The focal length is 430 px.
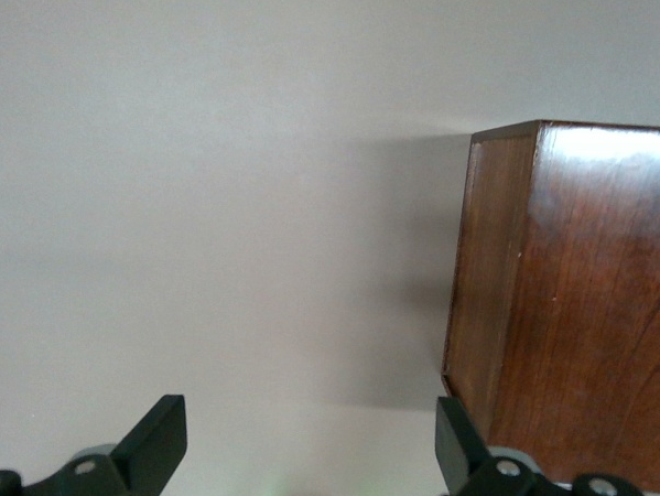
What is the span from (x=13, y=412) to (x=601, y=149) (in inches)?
34.03

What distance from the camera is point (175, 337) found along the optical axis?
2.081ft

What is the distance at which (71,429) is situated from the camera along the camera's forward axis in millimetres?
674

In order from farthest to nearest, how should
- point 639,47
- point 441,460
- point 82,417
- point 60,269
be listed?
point 82,417 > point 60,269 > point 639,47 > point 441,460

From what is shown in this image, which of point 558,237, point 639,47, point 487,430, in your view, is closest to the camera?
point 558,237

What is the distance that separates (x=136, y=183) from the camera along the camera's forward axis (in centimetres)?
59.2

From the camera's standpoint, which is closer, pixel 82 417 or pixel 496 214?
pixel 496 214

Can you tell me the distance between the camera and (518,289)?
0.374m

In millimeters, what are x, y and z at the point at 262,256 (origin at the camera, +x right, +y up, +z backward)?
(-94, -12, -602)

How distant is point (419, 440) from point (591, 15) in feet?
2.035

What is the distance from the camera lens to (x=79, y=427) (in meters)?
0.672

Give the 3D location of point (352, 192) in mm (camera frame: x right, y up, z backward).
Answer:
(30, 75, -578)

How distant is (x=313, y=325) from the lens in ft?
2.027

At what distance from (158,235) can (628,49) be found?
2.159 ft

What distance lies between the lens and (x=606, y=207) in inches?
14.03

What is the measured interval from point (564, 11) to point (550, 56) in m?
0.053

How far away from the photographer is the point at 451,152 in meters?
0.560

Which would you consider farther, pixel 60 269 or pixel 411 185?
pixel 60 269

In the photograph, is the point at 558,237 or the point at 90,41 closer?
the point at 558,237

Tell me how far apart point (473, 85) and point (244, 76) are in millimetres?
294

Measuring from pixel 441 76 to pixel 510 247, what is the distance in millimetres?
267

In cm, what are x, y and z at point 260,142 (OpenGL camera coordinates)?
(-9.2, 14.0, -57.2)

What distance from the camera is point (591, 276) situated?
0.368m
